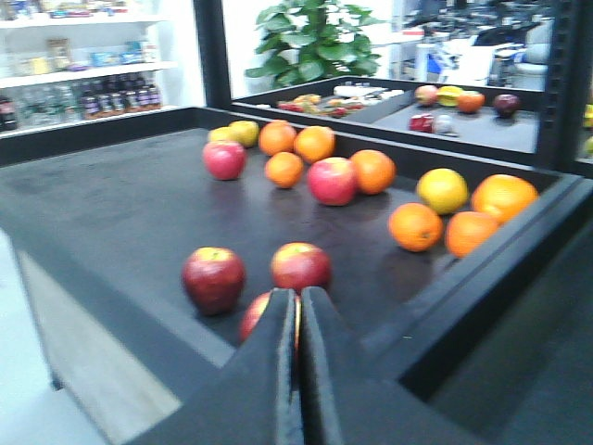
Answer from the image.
In the robot's view, is the red apple narrower than 15 cm?
1. No 2. Yes
Answer: 2. Yes
Where is the red apple relative to the lemon in the image, left or right?
1. left 2. right
Answer: 1. left
does moving the red apple to the lemon mean bringing it closer to the camera or farther from the camera?
1. farther 2. closer
Answer: 1. farther
Image question: is the red apple up or down from the lemon?
1. down 2. up
Answer: 1. down
